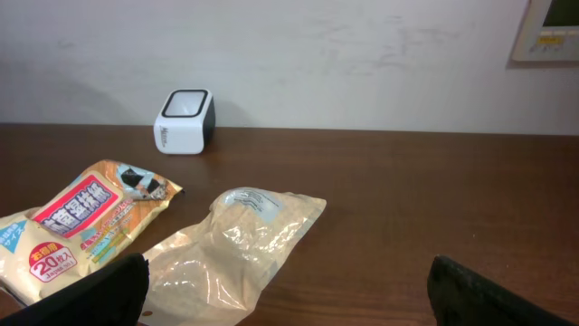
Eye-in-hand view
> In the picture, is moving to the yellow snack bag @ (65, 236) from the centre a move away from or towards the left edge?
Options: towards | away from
towards
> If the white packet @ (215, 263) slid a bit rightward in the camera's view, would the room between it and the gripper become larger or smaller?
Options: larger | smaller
smaller
